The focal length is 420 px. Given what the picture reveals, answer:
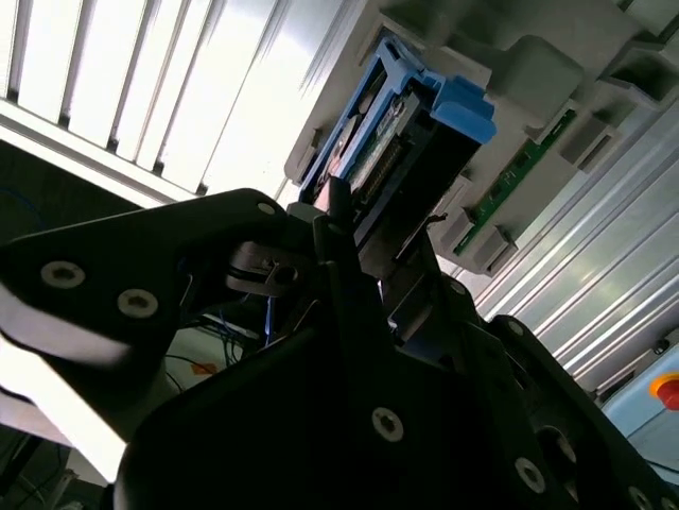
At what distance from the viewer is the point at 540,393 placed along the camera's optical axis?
104mm

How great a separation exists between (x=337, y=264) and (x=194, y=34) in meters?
0.27

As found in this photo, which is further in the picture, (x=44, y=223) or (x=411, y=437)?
(x=44, y=223)

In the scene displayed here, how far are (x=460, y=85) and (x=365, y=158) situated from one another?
0.04 metres

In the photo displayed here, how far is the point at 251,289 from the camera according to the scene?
108mm

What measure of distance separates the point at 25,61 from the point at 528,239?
430 millimetres

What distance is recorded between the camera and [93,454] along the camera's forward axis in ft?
0.22

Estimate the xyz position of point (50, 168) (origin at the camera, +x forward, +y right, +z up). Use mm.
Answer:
(1228, -851, 248)

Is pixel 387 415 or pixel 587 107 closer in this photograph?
pixel 387 415

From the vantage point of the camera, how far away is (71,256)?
0.07m

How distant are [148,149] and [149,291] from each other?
31.3cm

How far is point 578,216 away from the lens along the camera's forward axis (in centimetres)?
35.8

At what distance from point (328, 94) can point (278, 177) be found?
0.08m

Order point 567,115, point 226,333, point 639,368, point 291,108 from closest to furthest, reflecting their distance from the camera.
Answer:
point 567,115 → point 291,108 → point 639,368 → point 226,333

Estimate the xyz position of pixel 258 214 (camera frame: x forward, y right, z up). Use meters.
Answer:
(0.107, -0.020, 0.010)

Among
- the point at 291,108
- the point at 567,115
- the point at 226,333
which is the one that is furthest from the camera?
the point at 226,333

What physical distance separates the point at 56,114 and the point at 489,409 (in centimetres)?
38.5

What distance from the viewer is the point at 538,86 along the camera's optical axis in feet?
0.56

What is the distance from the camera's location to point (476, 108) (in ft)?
0.39

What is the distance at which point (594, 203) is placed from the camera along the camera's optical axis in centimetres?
35.1

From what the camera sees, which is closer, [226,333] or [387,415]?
[387,415]

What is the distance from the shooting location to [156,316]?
69mm

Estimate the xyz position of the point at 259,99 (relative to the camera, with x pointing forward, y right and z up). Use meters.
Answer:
(0.320, -0.060, 0.117)
